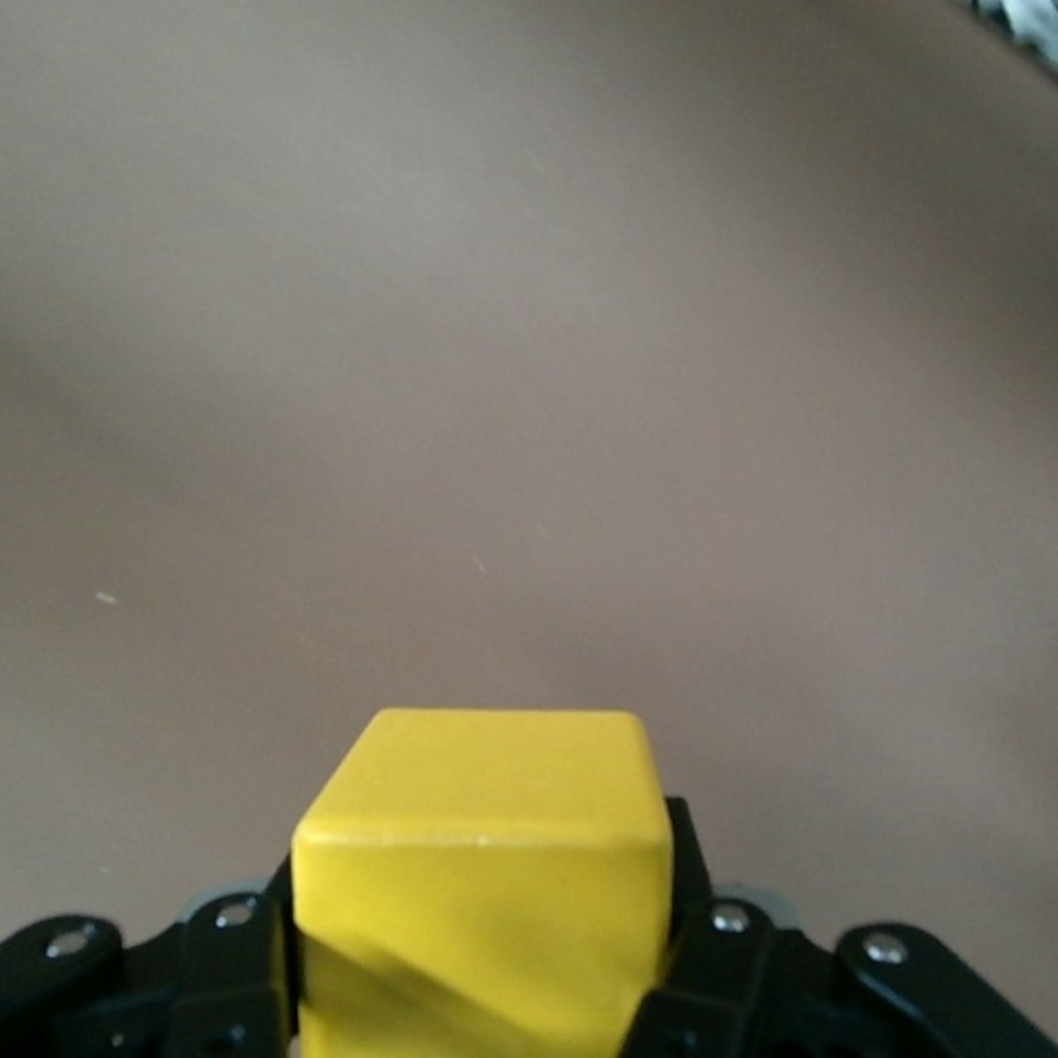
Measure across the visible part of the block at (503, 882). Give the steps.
Actual span ≈ 5.3 cm
Endpoints: (292, 882), (673, 882)
Span in the image = 673 − 292 = 381 px
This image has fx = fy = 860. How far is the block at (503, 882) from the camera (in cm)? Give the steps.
Depth = focal length × actual span / span in the image = 860 × 5.3 / 381 = 12.0 cm
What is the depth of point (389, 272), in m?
0.394
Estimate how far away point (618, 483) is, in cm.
40.1
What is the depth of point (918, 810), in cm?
41.3
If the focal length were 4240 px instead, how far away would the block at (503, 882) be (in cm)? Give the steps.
Depth = focal length × actual span / span in the image = 4240 × 5.3 / 381 = 59.0 cm
